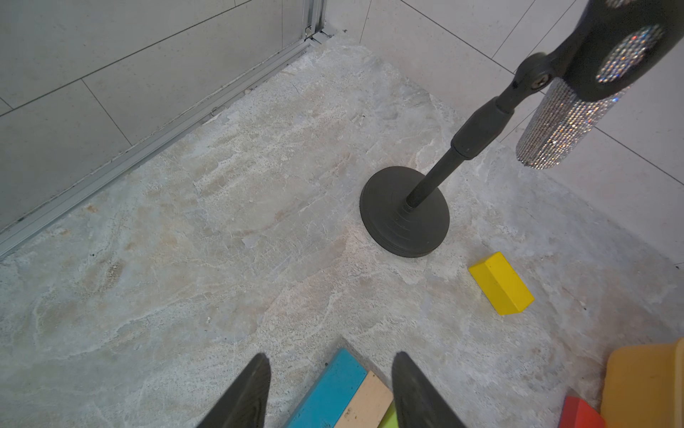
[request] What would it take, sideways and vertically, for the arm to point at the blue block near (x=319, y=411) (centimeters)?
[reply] 1.0 centimeters left, 12.4 centimeters down
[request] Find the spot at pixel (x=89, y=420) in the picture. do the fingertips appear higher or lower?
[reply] higher
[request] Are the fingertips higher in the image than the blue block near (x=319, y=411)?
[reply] yes
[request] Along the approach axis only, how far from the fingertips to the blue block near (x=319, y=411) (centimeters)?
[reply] approximately 4.6 centimeters
